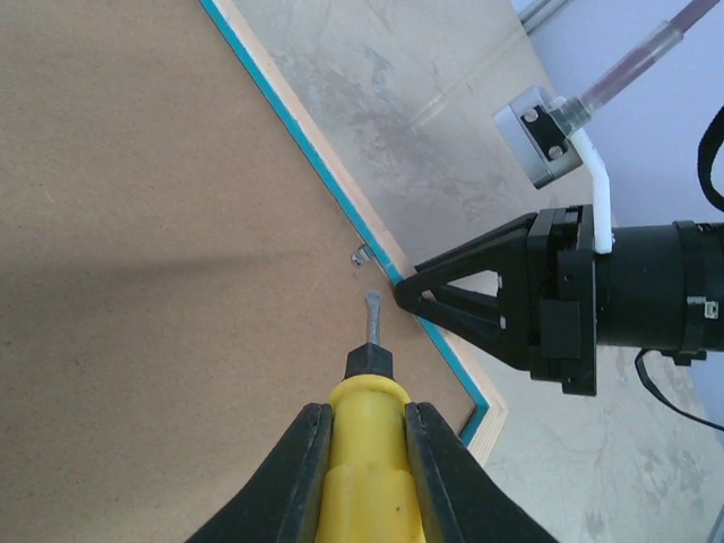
Prompt: For the yellow-handled screwdriver @ (370, 386) and the backing board @ (148, 226), which is farther from the camera?
Response: backing board

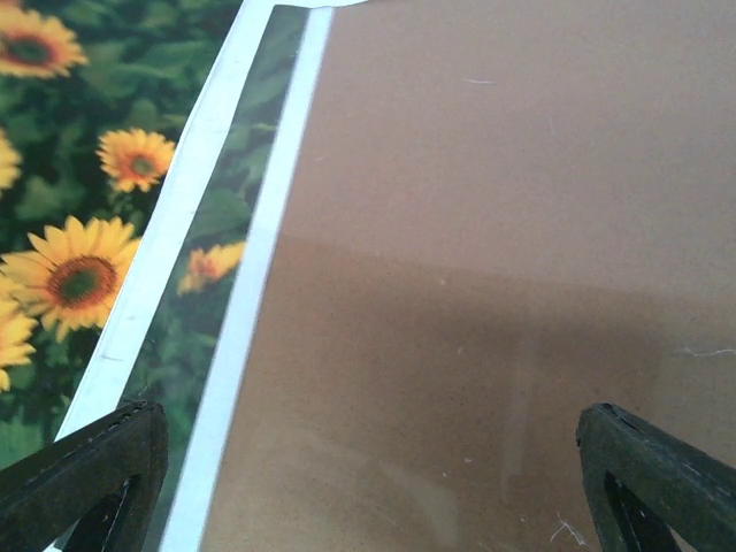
Prompt: For the board @ (483, 230) and the point at (39, 373), which is farther from the camera?
Response: point at (39, 373)

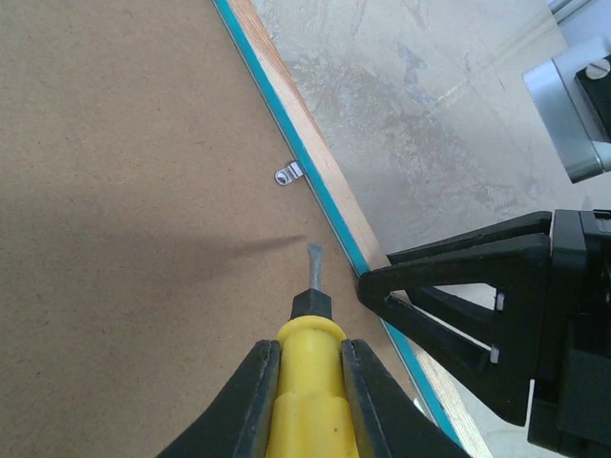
Prompt: For the point at (266, 418) and the point at (161, 276), which is farther from the camera?
Response: point at (161, 276)

